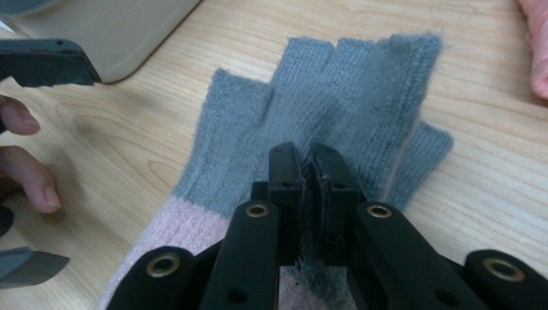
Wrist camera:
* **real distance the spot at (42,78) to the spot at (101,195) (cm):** 7.9
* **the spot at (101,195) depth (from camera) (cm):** 18.7
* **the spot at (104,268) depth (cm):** 16.5
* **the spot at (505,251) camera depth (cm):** 13.1
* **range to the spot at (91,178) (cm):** 19.5
